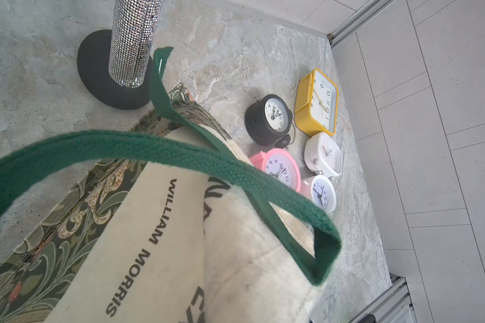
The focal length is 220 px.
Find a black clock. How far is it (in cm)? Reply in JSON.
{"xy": [267, 115], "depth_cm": 44.5}
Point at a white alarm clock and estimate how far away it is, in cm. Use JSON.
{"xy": [323, 154], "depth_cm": 51.9}
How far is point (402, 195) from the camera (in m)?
0.619
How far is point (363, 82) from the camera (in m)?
0.666
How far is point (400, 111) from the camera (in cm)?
60.1
